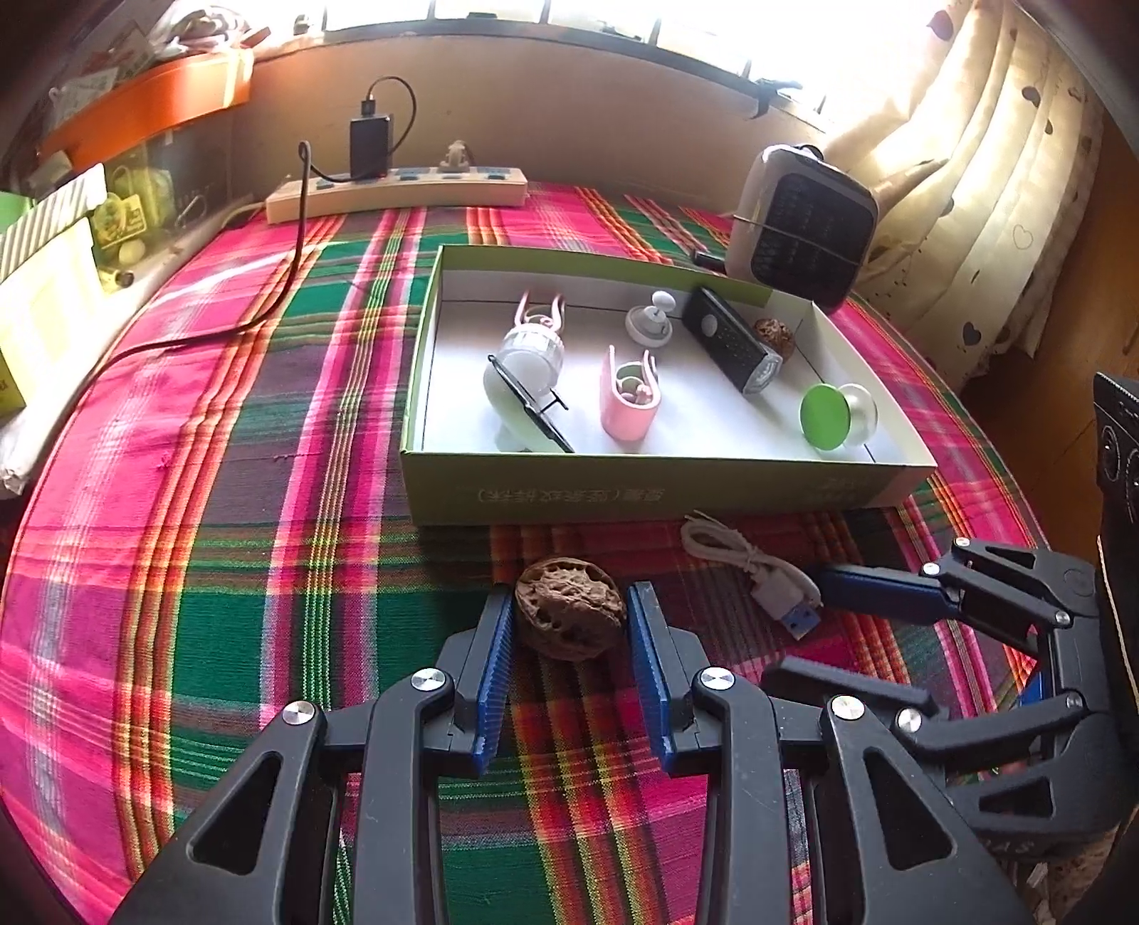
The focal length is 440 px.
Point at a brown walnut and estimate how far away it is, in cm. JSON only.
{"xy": [569, 617], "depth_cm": 10.4}
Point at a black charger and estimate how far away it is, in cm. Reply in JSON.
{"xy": [371, 148], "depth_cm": 28.2}
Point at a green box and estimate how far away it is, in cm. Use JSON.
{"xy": [641, 492], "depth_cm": 13.6}
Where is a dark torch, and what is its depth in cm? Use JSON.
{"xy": [734, 349], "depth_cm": 21.2}
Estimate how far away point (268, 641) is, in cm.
10.3
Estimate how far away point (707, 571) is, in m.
0.147
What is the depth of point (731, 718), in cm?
6.5
